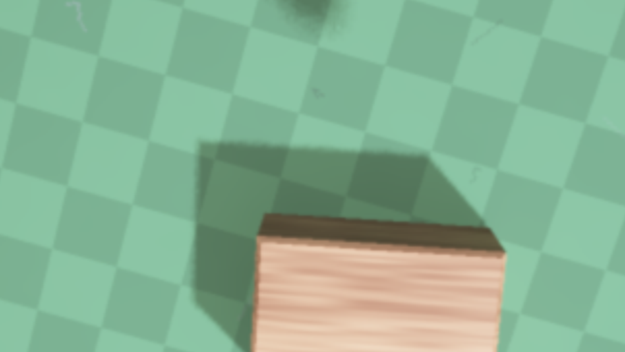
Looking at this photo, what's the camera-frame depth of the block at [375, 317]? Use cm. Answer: 17.9 cm
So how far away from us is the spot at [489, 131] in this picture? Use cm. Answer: 19.2 cm
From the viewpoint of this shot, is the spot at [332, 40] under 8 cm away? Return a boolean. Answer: False
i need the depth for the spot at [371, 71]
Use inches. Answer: 7.5 in
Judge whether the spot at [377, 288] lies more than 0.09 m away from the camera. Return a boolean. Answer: True
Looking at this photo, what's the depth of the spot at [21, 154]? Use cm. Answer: 19.6 cm
